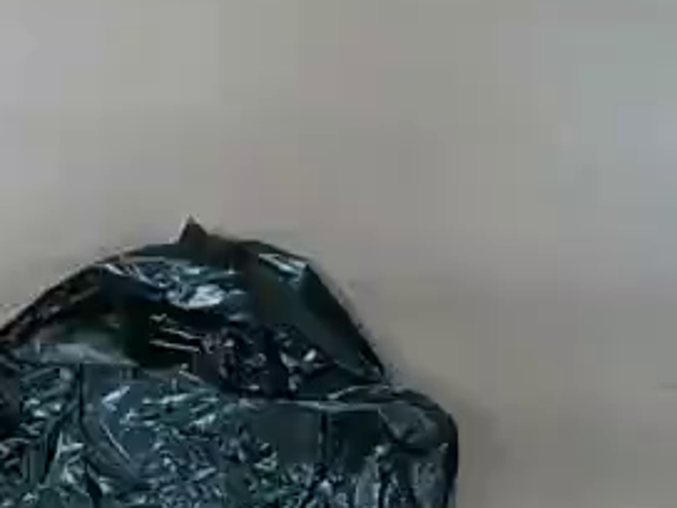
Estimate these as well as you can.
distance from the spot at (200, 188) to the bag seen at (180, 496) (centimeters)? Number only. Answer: 20.4
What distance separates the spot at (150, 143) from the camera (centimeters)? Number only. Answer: 61.4
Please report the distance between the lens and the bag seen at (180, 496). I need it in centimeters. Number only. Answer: 62.6
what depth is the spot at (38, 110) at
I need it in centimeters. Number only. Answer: 60.3
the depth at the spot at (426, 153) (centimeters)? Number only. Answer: 64.1
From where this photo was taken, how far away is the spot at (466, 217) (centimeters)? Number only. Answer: 64.9
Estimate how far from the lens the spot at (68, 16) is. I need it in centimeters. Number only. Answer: 60.1
